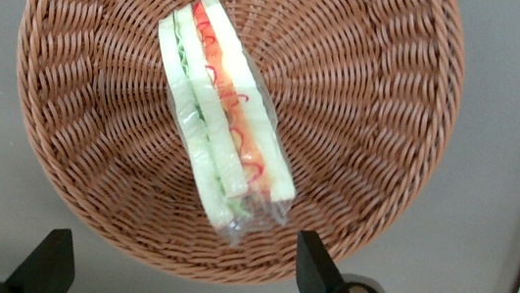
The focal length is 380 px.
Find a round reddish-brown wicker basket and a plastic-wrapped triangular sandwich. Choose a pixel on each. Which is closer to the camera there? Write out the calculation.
Round reddish-brown wicker basket: at (360, 71), depth ≈ 28.4 cm
Plastic-wrapped triangular sandwich: at (223, 115), depth ≈ 20.9 cm
Compare the depths: 20.9 < 28.4
Answer: plastic-wrapped triangular sandwich
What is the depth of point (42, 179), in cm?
32.6
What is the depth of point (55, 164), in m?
0.263
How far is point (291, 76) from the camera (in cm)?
28.4
